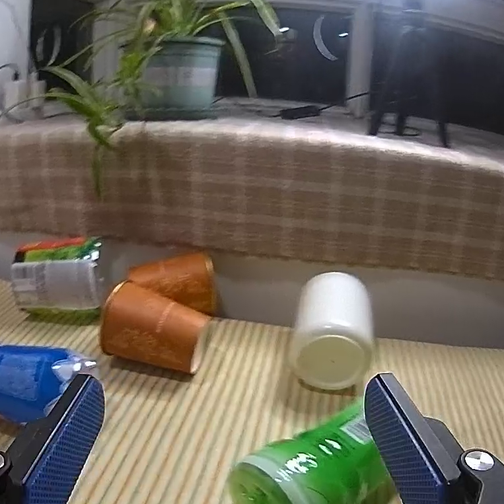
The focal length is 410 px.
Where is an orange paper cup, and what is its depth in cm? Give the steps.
Pixel: (144, 327)
Edges: (102, 313), (204, 340)
Size in the image = √((204 − 102)² + (340 − 313)²) = 106 px
Real size ≈ 8.9 cm
Depth = focal length × real size / size in the image = 410 × 8.9 / 106 = 34.4 cm
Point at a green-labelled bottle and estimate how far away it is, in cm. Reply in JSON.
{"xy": [295, 488], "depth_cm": 17.8}
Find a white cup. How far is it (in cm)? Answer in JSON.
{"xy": [332, 345], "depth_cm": 30.9}
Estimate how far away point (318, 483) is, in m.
0.183
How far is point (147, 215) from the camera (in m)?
0.445
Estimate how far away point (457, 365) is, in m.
0.363
